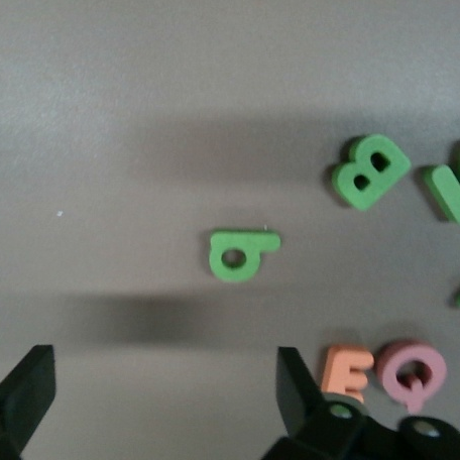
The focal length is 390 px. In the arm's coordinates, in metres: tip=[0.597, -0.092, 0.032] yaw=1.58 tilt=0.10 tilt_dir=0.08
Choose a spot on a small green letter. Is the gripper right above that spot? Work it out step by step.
Small green letter: at (362, 180)
Going straight down, the gripper lands at: (169, 330)
Gap right in the picture ≈ 0.092 m
Gap up in the picture ≈ 0.075 m
Picture right, in the arm's axes = (cos(yaw), sin(yaw)) = (cos(1.58), sin(1.58)) = (-0.009, 1.000)
Picture up, in the arm's axes = (-sin(yaw), cos(yaw)) = (-1.000, -0.009)
Move = gap right × picture right + gap up × picture up = 0.092 × (-0.009, 1.000) + 0.075 × (-1.000, -0.009) = (-0.076, 0.091) m
New position = tip + move = (0.597, -0.092) + (-0.076, 0.091) = (0.521, -0.001) m
Length of the move = √((-0.076)² + 0.091²) = 0.119 m
Lined up (within 0.02 m)? 0.119 ≥ 0.02, so no
